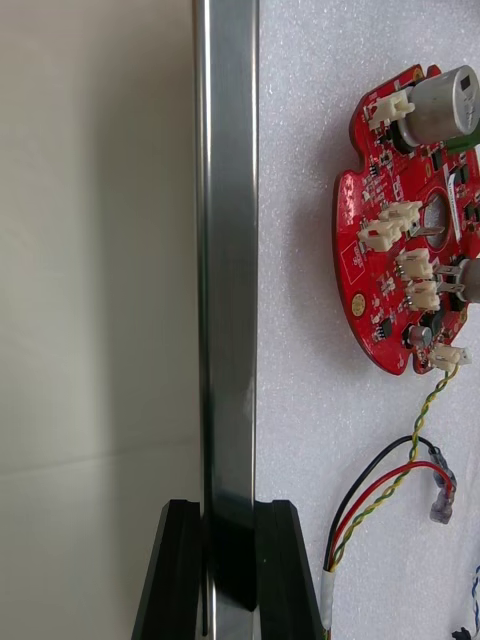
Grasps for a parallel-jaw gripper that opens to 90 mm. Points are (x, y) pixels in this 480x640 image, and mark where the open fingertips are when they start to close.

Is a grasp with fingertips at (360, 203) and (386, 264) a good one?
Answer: Yes

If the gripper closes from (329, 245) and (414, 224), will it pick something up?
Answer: No

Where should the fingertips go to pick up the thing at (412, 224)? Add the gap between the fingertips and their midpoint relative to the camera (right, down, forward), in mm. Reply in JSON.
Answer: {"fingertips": [[354, 269], [421, 189]], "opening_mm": 56, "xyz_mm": [69, -40, 172]}

